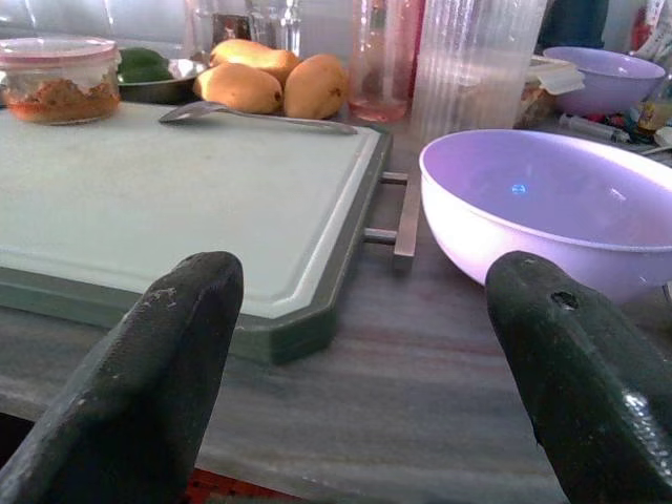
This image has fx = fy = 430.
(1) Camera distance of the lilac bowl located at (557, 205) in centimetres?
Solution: 25.8cm
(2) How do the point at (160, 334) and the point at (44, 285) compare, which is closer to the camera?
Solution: the point at (160, 334)
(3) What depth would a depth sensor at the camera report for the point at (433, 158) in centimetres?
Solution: 24.1cm
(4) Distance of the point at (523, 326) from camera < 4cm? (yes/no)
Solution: no
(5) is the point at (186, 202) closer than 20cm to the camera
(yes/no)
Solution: no
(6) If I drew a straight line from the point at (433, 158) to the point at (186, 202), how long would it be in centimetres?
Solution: 15.1cm
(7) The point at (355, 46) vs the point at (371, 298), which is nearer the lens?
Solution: the point at (371, 298)
